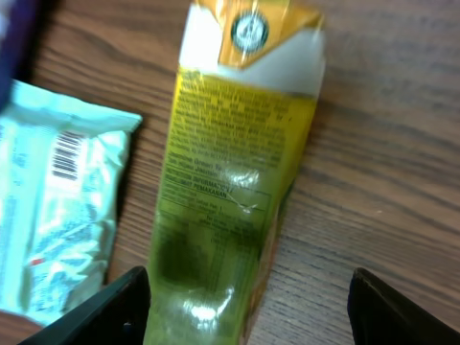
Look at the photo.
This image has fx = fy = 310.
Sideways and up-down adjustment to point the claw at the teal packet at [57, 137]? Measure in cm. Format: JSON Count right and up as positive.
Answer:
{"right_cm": -9.0, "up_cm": 2.5}
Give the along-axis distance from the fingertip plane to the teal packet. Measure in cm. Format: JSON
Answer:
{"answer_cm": 6.7}
